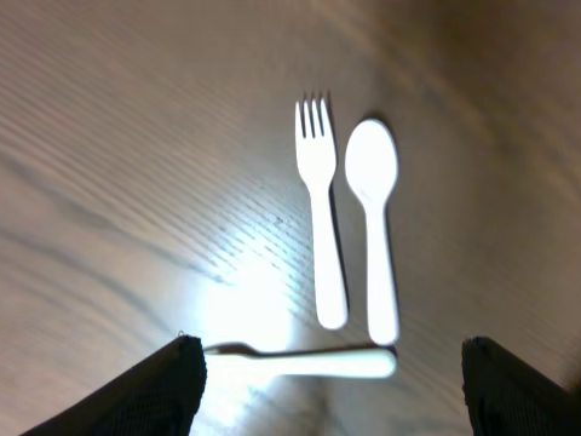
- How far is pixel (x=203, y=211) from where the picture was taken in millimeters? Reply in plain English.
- Depth: 284 mm.
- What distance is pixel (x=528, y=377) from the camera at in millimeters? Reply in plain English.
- Pixel (x=528, y=377) sits about 67 mm away.
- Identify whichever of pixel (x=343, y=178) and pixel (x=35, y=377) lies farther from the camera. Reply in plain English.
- Looks like pixel (x=35, y=377).
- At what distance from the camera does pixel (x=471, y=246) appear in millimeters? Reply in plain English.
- Pixel (x=471, y=246) sits about 265 mm away.
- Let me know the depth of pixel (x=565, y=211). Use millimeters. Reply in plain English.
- 251 mm or so.
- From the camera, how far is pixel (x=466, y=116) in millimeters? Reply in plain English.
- Roughly 246 mm.
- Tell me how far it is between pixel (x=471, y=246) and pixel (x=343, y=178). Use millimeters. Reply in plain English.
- They're about 102 mm apart.
